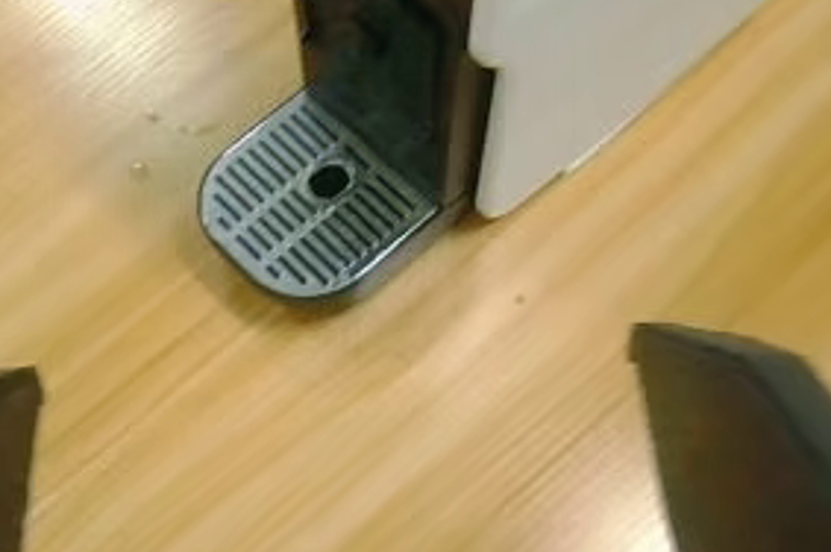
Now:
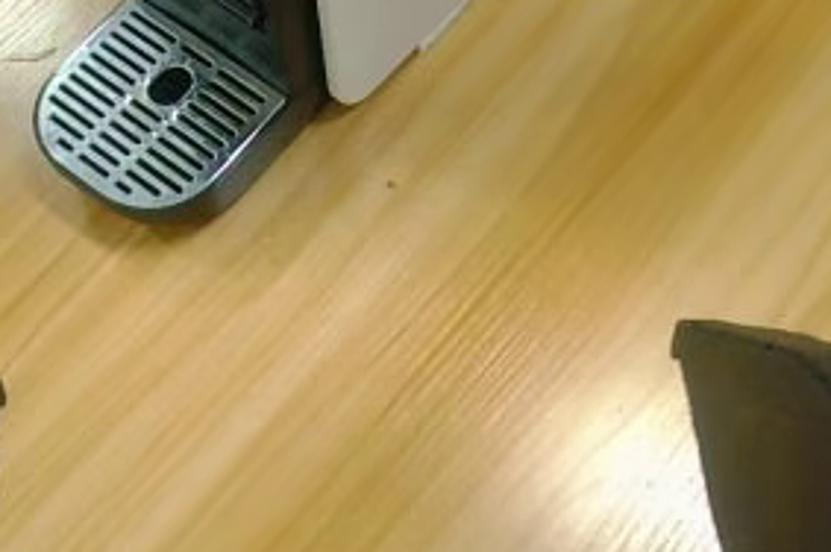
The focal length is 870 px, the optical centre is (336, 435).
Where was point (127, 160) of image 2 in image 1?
[280, 246]
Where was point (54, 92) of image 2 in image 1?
[220, 172]
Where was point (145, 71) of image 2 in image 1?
[307, 164]
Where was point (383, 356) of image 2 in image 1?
[495, 465]
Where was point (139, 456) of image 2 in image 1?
[251, 527]
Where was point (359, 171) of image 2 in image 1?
[493, 282]
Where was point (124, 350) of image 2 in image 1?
[249, 423]
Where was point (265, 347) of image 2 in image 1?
[383, 440]
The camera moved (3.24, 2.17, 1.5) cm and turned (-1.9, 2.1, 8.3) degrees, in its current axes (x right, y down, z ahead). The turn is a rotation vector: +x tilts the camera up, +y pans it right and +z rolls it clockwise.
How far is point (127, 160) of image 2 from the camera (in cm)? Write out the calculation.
Match in image 1: (280, 246)
Lens distortion: small
Corrected for the turn = (280, 246) rotated by (1.9, -2.1, -8.3) degrees = (218, 227)
Parallax in x = 218 - 127 = 91 px
Pixels from centre = 218 - 336 = -118 px
Depth = (focal length * move right - pixels from centre * move ahead) / parallax = (870 * 3.24 - (-118) * 1.5) / 91 = (2818.8 - (-177)) / 91 = 2995.8 / 91 = 32.9 cm
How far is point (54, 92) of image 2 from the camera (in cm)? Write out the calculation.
Match in image 1: (220, 172)
Lens distortion: small
Corrected for the turn = (220, 172) rotated by (1.9, -2.1, -8.3) degrees = (147, 161)
Parallax in x = 147 - 54 = 93 px
Pixels from centre = 147 - 336 = -189 px
Depth = (focal length * move right - pixels from centre * move ahead) / parallax = (870 * 3.24 - (-189) * 1.5) / 93 = (2818.8 - (-283.5)) / 93 = 3102.3 / 93 = 33.4 cm
